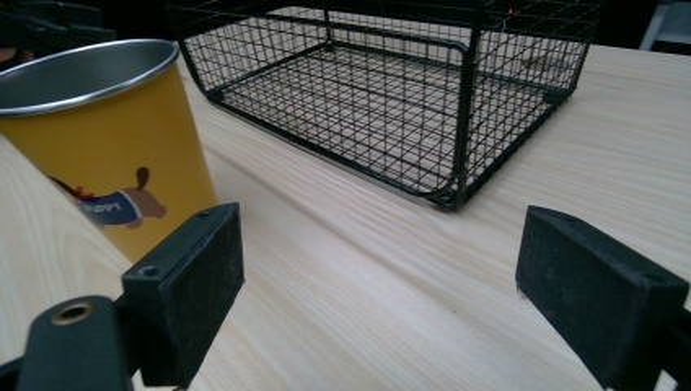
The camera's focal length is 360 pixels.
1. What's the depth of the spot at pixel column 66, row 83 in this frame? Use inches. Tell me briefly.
The camera is 7.4 inches from the spot at pixel column 66, row 83.
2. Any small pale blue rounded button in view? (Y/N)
N
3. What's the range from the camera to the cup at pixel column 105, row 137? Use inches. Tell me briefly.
Roughly 5.7 inches from the viewpoint.
